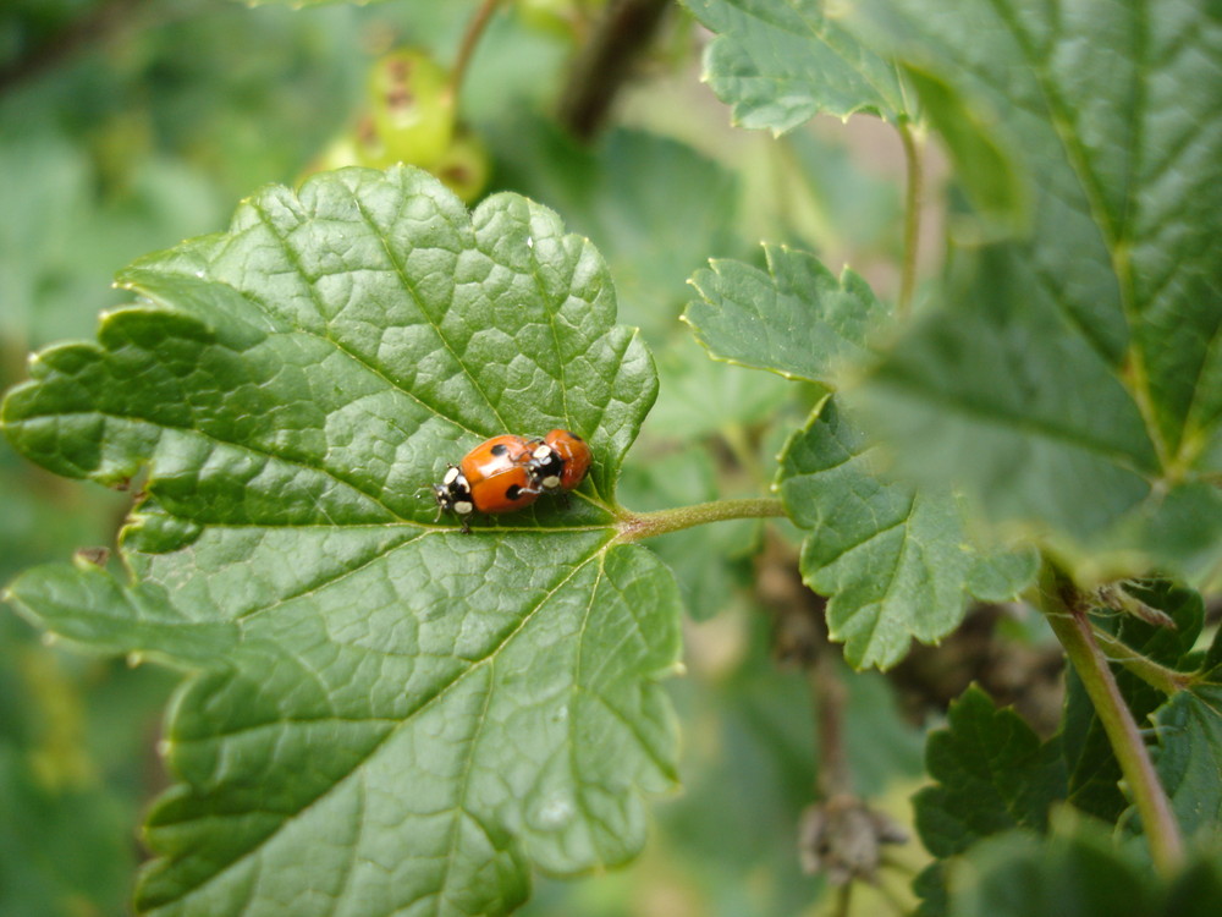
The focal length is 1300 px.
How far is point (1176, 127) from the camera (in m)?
0.055
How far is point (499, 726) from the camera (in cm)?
6.2
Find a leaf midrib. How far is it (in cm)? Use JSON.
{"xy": [400, 726], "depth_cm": 6.2}
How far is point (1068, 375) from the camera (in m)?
0.053
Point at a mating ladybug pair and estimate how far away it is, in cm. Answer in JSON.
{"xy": [512, 473], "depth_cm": 6.5}
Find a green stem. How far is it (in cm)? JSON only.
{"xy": [1113, 717], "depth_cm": 6.2}
